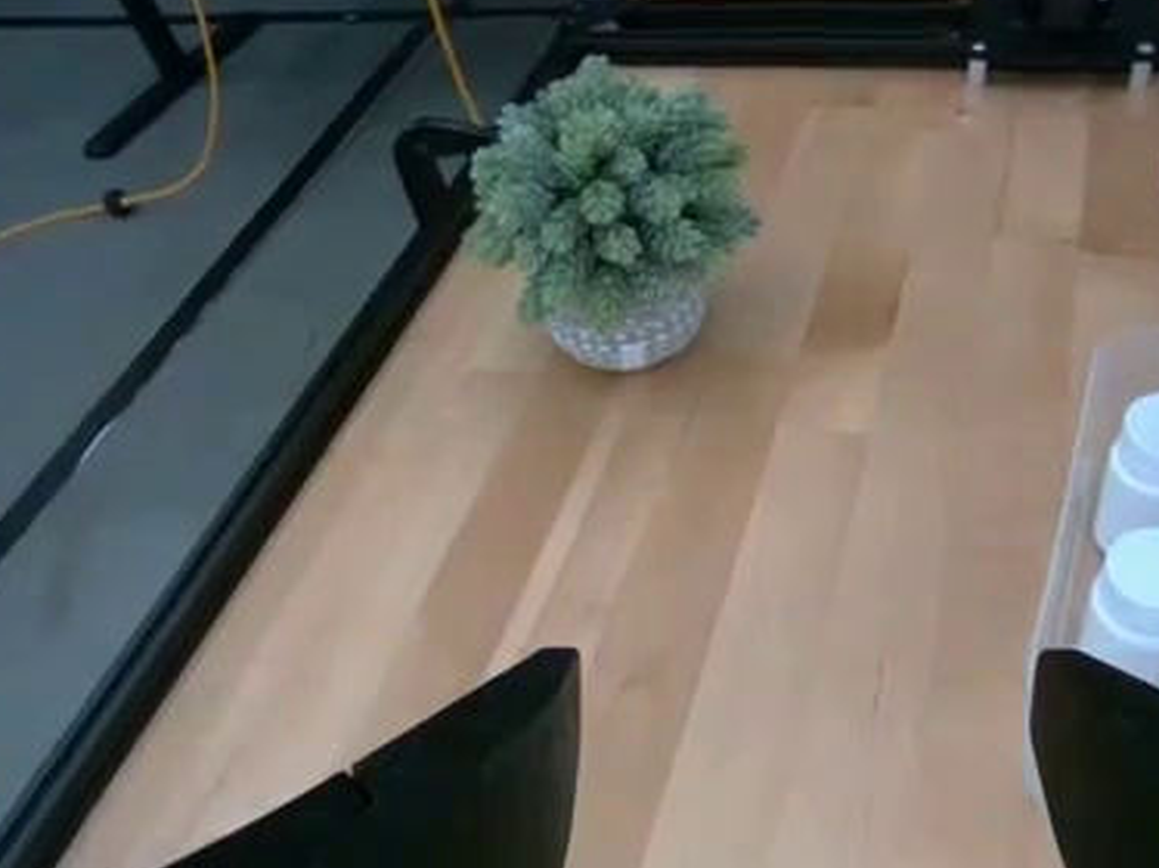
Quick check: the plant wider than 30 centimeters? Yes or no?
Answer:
No
